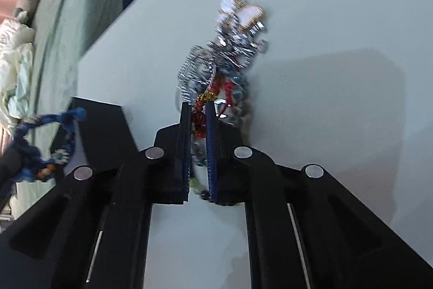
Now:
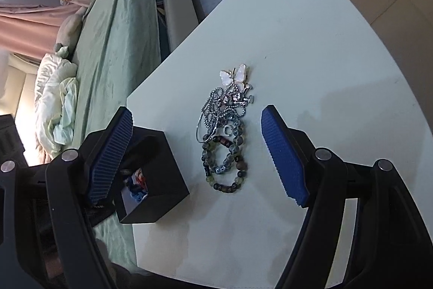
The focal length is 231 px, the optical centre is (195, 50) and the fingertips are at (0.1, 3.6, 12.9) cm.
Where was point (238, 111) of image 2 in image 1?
[240, 61]
